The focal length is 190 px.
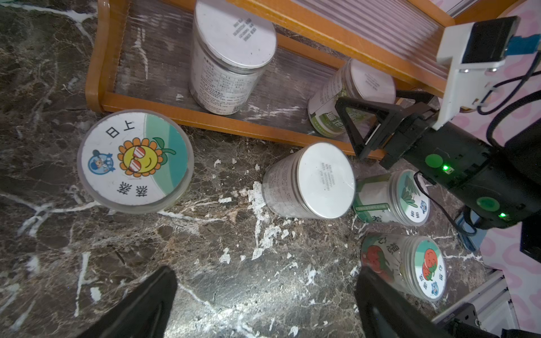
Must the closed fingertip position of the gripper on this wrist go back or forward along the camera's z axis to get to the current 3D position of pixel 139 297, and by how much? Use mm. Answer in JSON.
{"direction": "back", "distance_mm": 25}

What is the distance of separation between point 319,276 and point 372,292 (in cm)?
24.7

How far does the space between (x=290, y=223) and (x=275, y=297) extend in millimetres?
97

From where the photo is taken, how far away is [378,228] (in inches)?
14.68

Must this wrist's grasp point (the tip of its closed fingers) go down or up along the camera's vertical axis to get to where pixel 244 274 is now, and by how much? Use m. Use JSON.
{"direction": "down", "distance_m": 0.084}

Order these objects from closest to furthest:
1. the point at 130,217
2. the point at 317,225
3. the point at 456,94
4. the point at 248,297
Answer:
the point at 456,94, the point at 130,217, the point at 248,297, the point at 317,225

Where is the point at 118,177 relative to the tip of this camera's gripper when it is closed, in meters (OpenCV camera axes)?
(-0.115, -0.044, 0.053)

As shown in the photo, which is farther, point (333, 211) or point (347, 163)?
point (347, 163)

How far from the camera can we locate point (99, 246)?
202mm

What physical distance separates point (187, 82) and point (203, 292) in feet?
0.867

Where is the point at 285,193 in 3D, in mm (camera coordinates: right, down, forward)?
(25, 29, 226)

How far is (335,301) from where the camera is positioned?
30.4cm

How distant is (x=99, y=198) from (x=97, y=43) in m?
0.166

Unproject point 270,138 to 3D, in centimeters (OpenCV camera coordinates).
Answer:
(0.8, -4.2, 28.8)

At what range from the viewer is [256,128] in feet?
0.921

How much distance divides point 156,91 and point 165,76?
2.5 centimetres

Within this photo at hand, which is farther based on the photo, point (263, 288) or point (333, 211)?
point (263, 288)

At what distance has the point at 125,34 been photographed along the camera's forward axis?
0.822 feet

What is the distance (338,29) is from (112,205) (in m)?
0.240

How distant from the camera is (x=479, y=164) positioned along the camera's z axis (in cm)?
18.4

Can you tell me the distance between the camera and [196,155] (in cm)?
26.0

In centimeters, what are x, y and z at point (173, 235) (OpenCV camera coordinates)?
(-11.1, 7.7, 23.1)

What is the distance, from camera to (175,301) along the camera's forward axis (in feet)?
0.719

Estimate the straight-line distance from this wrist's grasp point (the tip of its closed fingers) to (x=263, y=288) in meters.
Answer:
0.197

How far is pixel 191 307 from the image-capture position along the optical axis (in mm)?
225

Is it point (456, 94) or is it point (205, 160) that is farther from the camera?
point (205, 160)

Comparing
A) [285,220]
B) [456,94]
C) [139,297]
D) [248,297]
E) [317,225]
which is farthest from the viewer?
[317,225]
